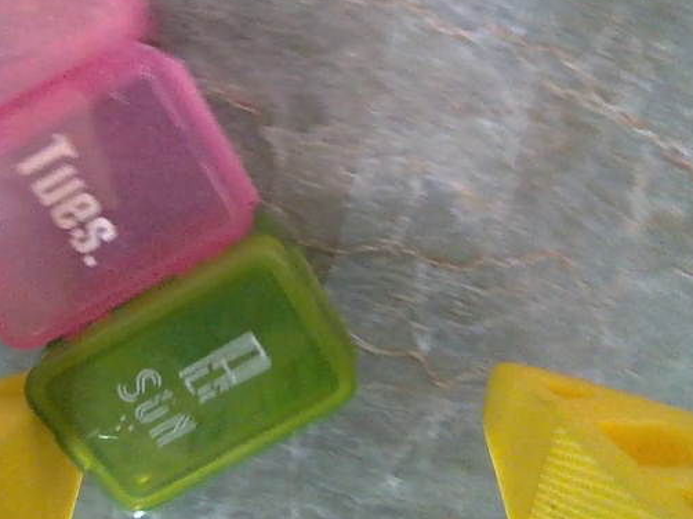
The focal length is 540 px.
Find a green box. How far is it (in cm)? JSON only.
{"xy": [233, 355], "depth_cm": 7.3}
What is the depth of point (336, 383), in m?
0.075
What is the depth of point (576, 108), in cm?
9.5
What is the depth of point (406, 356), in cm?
10.3
